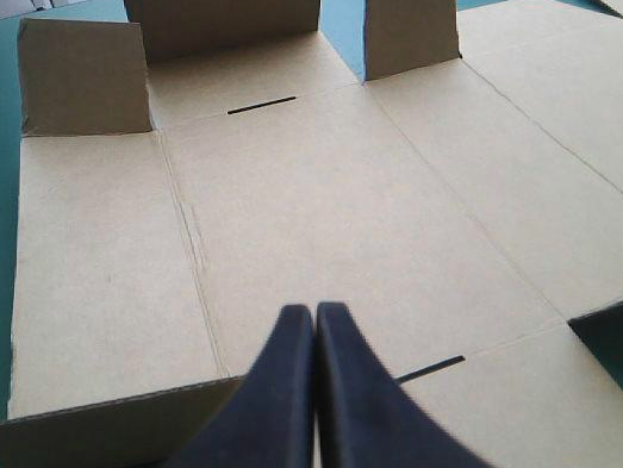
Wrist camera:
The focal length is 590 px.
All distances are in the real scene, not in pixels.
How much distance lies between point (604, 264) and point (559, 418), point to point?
10.7 cm
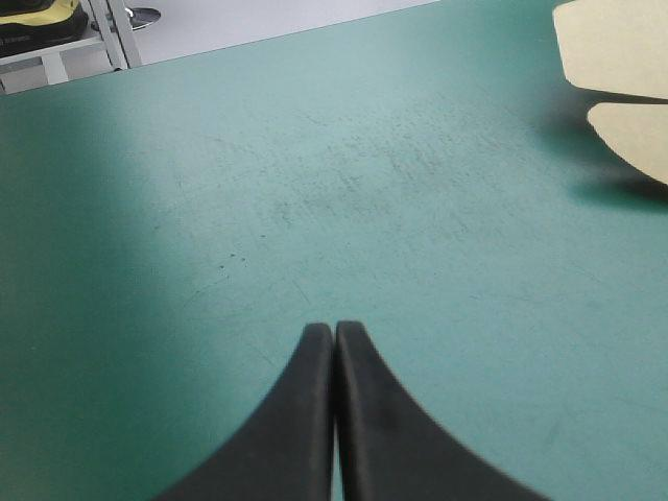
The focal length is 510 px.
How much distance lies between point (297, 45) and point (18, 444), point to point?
56.8 cm
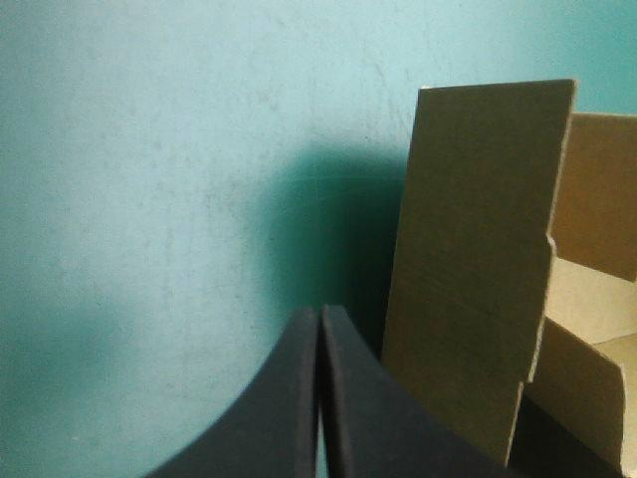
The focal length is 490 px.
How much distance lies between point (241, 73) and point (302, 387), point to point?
24.0 cm
